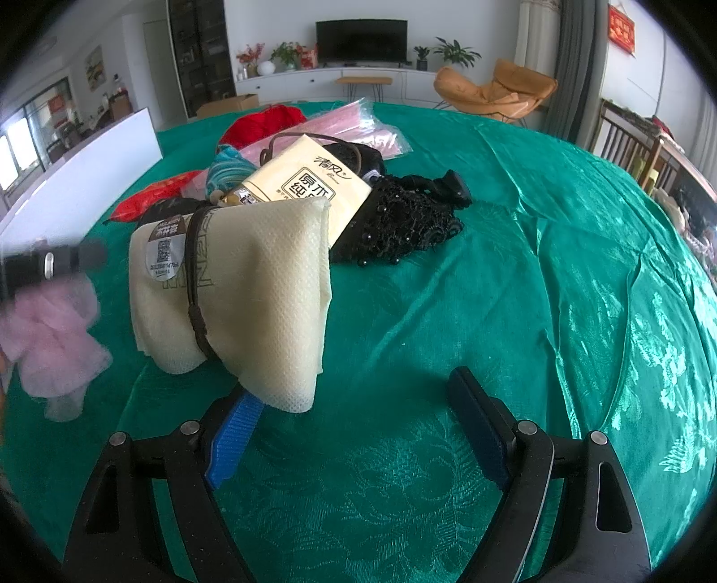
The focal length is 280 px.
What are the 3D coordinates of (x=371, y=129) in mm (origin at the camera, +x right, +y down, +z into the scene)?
(15, -149, 215)

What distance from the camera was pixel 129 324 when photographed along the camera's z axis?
5.19 inches

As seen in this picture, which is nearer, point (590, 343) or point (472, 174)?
point (590, 343)

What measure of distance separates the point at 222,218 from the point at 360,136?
0.178 metres

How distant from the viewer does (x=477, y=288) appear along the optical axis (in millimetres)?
141

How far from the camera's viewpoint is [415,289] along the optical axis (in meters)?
0.142

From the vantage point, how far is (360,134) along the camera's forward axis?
0.697 feet

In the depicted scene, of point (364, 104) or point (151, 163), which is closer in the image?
point (364, 104)

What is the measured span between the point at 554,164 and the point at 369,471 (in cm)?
40.3

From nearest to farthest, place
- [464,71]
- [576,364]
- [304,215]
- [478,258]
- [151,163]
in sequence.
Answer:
[304,215] < [576,364] < [478,258] < [151,163] < [464,71]

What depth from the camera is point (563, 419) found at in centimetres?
9.3

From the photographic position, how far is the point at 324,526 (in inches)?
2.95

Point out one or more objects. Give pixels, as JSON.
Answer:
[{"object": "cream mesh cloth", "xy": [251, 292]}]

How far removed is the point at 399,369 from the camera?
4.52 inches

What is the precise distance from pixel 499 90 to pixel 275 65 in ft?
7.142

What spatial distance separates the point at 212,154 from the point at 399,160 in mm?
237

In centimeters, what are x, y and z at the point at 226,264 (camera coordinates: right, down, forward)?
(-4.2, -1.0, 8.3)

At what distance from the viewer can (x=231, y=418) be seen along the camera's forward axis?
0.245 ft
